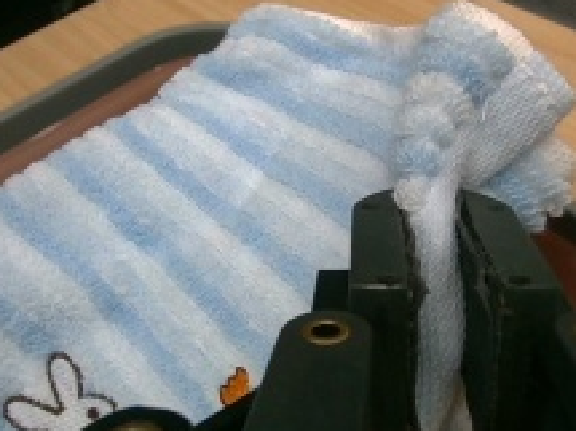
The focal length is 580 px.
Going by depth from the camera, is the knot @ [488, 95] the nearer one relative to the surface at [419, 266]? nope
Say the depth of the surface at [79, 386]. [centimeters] ~13cm
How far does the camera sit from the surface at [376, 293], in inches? ~3in
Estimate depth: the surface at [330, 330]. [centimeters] ~7cm
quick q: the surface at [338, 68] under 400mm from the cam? yep
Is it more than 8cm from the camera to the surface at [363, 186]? yep
